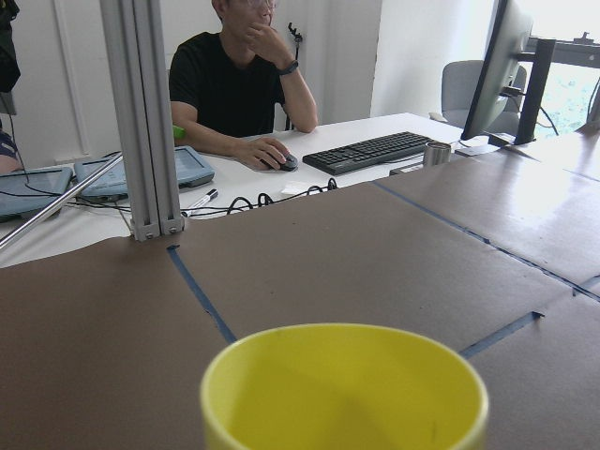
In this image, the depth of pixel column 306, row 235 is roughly 63.5cm.
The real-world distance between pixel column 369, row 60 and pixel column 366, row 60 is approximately 2.7cm.
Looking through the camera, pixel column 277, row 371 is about 15.1cm away.
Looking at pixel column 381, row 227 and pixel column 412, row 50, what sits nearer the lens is pixel column 381, row 227.
